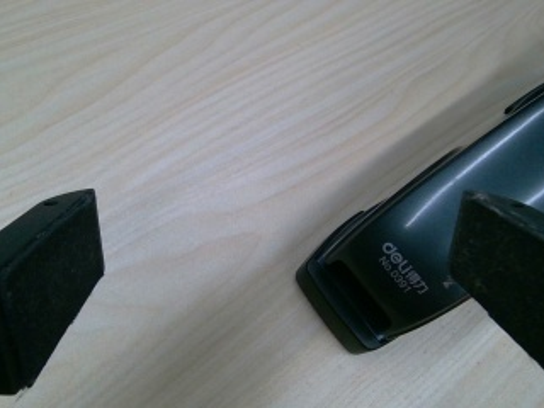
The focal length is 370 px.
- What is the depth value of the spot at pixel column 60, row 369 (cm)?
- 13.9 centimetres
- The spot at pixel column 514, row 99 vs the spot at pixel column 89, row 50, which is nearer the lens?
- the spot at pixel column 89, row 50
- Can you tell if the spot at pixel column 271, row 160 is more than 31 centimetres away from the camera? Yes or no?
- no
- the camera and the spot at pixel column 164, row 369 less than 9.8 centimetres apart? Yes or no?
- no
